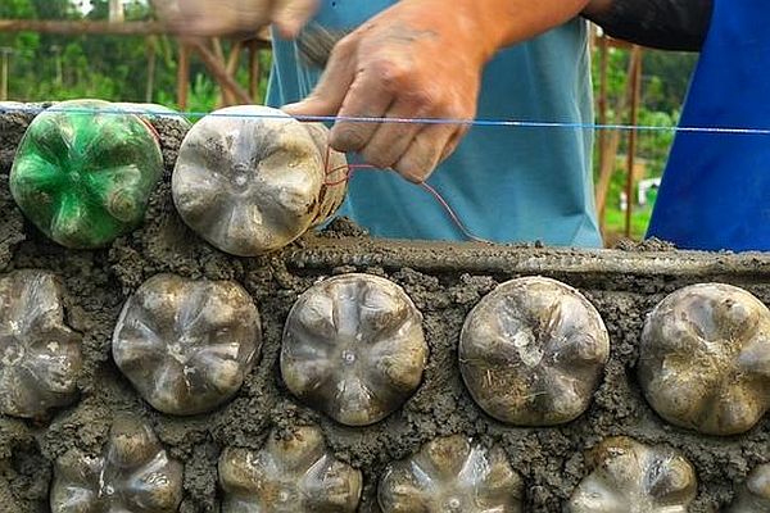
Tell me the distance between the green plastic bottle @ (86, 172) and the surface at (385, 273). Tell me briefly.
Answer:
8.6 in
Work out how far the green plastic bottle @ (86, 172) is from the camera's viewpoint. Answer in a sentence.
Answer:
Its depth is about 45.3 in.
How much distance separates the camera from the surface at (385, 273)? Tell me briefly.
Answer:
Depth: 46.6 in.
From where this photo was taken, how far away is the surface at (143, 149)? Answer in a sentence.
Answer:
The surface at (143, 149) sits about 45.7 in away.
